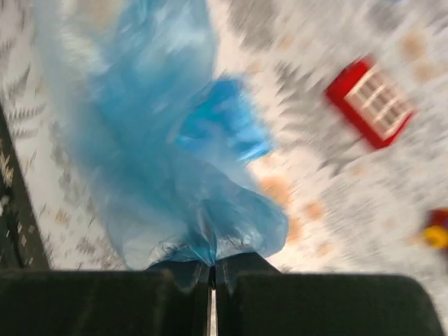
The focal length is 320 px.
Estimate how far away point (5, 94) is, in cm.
30.5
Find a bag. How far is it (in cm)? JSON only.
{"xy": [134, 54], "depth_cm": 31.9}
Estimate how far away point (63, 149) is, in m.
0.312
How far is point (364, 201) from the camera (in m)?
0.394
